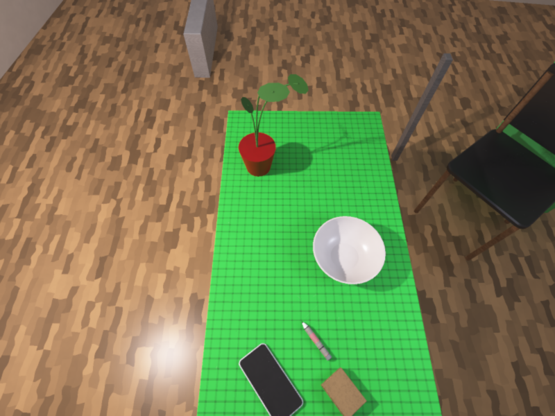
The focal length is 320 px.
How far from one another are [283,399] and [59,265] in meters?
1.627

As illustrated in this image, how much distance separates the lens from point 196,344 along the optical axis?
5.239ft

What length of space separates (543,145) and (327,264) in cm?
140.1

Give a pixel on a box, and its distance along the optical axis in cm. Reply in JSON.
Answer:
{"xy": [343, 393], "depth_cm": 70.7}

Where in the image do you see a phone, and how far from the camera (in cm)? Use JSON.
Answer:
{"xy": [270, 382], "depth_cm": 73.2}

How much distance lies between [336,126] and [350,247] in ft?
1.478

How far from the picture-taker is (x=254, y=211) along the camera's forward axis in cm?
95.2

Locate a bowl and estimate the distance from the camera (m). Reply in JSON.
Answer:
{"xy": [349, 249], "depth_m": 0.891}

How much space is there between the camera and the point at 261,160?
0.918 metres

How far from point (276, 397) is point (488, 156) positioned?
1.530 meters

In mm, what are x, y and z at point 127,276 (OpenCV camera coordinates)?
(-818, 374, 1758)

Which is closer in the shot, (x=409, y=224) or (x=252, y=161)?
(x=252, y=161)

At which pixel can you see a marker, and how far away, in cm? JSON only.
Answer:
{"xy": [316, 341], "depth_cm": 76.9}

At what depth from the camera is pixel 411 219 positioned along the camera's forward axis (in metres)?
1.940

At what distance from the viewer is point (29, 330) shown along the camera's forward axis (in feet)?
5.319

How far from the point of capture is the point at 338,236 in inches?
35.55

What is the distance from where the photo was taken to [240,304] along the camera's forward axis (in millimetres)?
822

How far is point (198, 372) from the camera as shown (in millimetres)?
1537

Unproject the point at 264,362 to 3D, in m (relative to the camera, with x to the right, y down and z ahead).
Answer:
(-0.030, 0.361, 0.751)

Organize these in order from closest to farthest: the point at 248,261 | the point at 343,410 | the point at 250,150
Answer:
the point at 343,410, the point at 248,261, the point at 250,150

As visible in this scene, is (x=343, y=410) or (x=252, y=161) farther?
(x=252, y=161)
